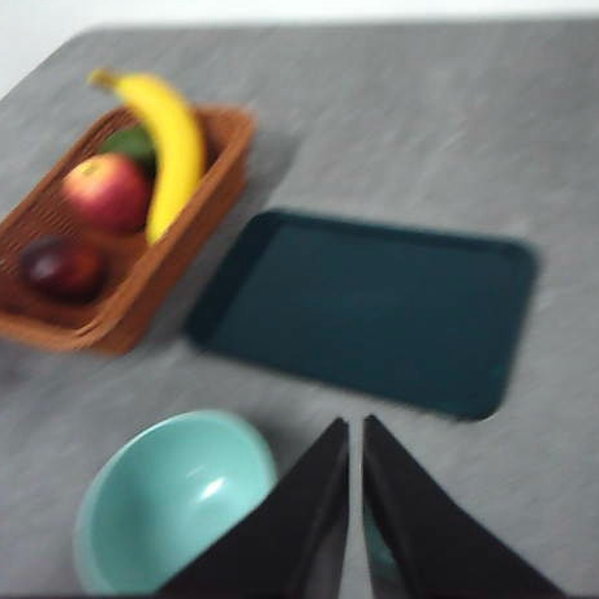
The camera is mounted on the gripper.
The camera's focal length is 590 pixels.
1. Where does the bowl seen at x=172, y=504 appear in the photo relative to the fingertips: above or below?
Below.
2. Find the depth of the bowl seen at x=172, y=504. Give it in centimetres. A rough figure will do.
Roughly 40 centimetres.
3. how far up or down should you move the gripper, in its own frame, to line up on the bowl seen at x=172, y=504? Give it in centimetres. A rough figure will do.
Down by 21 centimetres.
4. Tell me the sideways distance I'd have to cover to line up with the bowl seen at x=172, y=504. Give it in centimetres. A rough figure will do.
Left by 12 centimetres.
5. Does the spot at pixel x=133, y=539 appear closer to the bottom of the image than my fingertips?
Yes.
